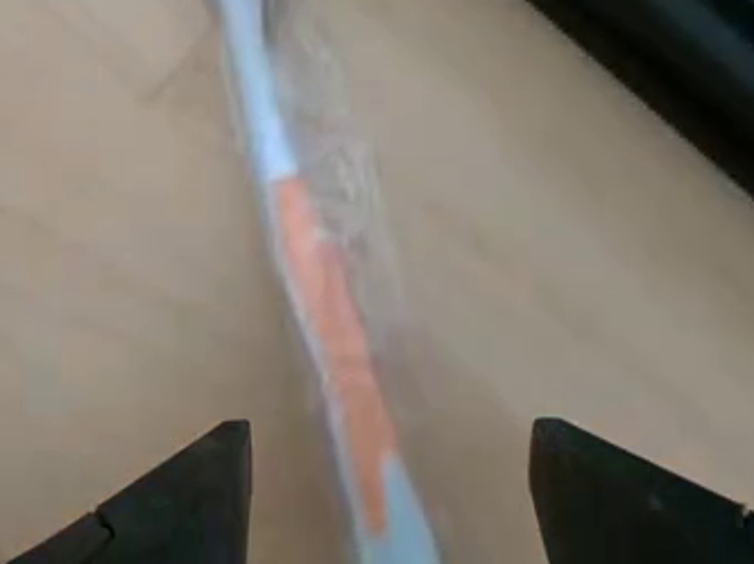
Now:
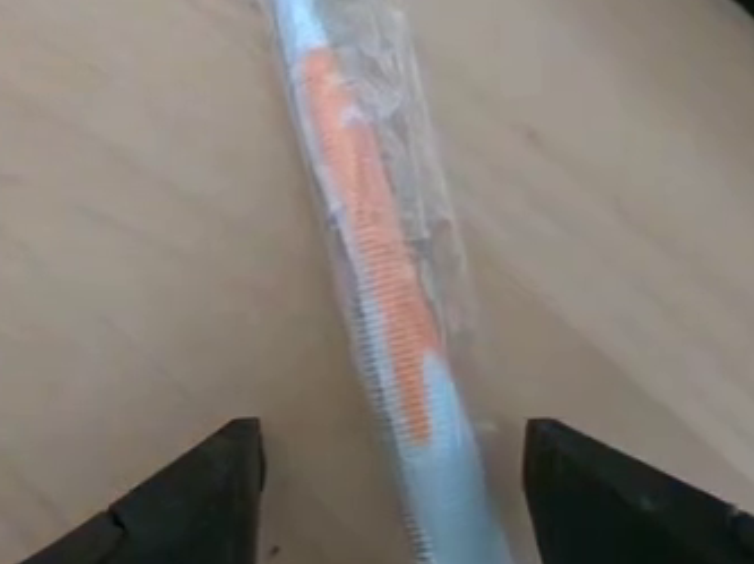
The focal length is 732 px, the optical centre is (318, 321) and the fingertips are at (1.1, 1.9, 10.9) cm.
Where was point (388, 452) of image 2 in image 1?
[347, 536]
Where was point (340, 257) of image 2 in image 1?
[307, 361]
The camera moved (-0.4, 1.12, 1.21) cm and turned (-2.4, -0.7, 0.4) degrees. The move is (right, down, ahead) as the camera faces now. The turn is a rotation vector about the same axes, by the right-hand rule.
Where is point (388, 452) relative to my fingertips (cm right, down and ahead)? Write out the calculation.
In image 1: (347, 536)
Lens distortion: small
Corrected for the turn = (347, 536) rotated by (2.4, 0.7, -0.4) degrees = (357, 503)
Shift in y = 503 − 452 = 51 px
Pixels from centre = 503 − 321 = 182 px
Depth = (focal length × move down − pixels from centre × move ahead) ÷ shift = (732 × 1.12 − 182 × 1.21) ÷ 51 = (819.84 − 220.22) ÷ 51 = 599.62 ÷ 51 = 11.8 cm
Right of the camera = (x − centre x) × depth ÷ focal length = (388 − 318) × 11.8 ÷ 732 = 1.1 cm
Down from the camera = (y − centre y) × depth ÷ focal length = (452 − 321) × 11.8 ÷ 732 = 2.1 cm
From the fingertips = (right, down, depth) − fingertips = (1.1, 2.1, 11.8) − (1.1, 1.9, 10.9) = (0.0, 0.2, 0.9) cm
Would closing now pinch that exact spot? maybe
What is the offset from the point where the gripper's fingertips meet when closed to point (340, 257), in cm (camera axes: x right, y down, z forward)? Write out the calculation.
In image 1: (307, 361)
Lens distortion: small
Corrected for the turn = (307, 361) rotated by (2.4, 0.7, -0.4) degrees = (316, 330)
Shift in y = 330 − 257 = 73 px
Pixels from centre = 330 − 321 = 9 px
Depth = (focal length × move down − pixels from centre × move ahead) ÷ shift = (732 × 1.12 − 9 × 1.21) ÷ 73 = (819.84 − 10.89) ÷ 73 = 808.95 ÷ 73 = 11.1 cm
Right of the camera = (x − centre x) × depth ÷ focal length = (340 − 318) × 11.1 ÷ 732 = 0.3 cm
Down from the camera = (y − centre y) × depth ÷ focal length = (257 − 321) × 11.1 ÷ 732 = -1.0 cm
From the fingertips = (right, down, depth) − fingertips = (0.3, -1.0, 11.1) − (1.1, 1.9, 10.9) = (-0.8, -2.9, 0.2) cm
Would closing now pinch that exact spot? no
